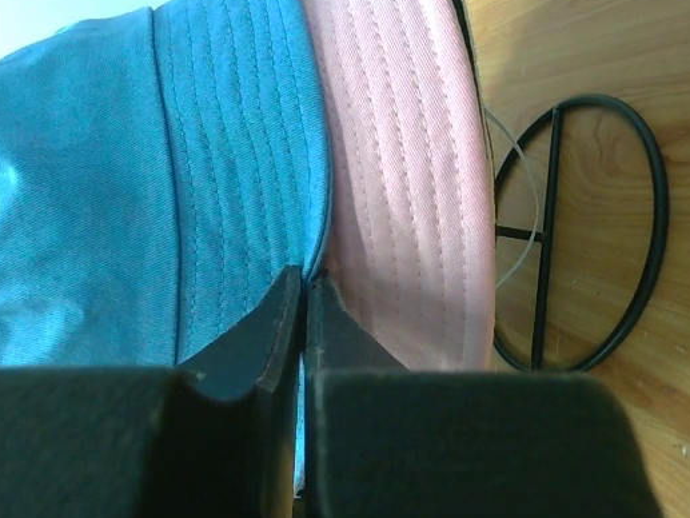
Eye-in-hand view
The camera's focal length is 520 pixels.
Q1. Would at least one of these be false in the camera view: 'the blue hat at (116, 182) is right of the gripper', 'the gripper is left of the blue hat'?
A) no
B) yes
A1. B

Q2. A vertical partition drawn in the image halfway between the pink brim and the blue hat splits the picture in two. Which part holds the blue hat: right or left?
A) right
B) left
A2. B

